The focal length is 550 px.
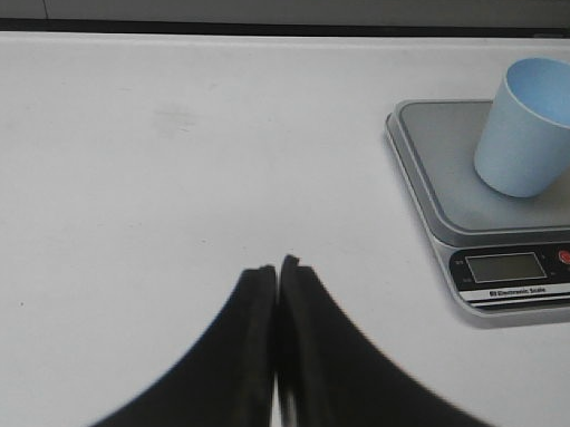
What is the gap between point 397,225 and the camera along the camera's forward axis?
17.13 inches

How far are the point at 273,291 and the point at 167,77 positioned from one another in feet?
1.45

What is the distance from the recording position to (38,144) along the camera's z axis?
1.454ft

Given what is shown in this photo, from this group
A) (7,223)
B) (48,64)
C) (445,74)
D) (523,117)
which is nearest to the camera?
(523,117)

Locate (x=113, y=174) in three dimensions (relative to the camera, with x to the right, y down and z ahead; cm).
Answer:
(-13.7, -3.1, 43.4)

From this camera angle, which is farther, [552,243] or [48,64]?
[48,64]

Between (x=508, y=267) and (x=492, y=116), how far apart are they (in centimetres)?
10.8

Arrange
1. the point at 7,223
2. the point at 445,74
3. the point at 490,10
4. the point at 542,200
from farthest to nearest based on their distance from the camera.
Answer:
the point at 490,10 > the point at 445,74 > the point at 542,200 > the point at 7,223

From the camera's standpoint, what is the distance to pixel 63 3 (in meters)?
0.52

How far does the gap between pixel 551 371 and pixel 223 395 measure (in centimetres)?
36.1

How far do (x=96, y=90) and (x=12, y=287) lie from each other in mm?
206

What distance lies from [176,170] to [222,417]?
0.39 metres

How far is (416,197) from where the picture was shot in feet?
1.42

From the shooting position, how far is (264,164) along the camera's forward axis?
46.0 centimetres

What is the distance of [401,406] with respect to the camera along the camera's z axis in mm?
69

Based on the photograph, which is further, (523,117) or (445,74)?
(445,74)

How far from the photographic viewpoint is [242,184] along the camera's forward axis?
444mm

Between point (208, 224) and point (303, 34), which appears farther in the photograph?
point (303, 34)

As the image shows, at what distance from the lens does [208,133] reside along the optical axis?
47.6 centimetres

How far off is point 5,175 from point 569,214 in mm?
428

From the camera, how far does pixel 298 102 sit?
518mm

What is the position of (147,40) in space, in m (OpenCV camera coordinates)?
(-0.140, -0.177, 0.549)

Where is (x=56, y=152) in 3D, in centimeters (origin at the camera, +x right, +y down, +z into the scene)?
(-18.5, -5.0, 44.0)
